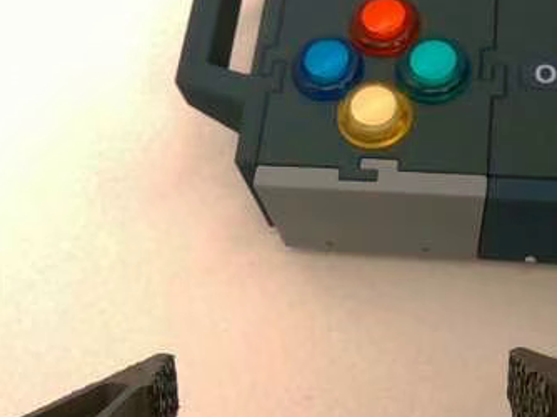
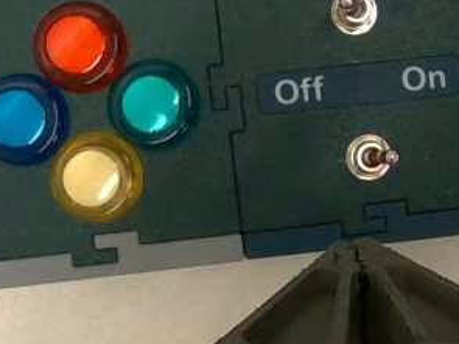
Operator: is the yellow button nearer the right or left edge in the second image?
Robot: left
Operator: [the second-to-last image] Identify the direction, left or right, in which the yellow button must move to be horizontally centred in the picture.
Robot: left
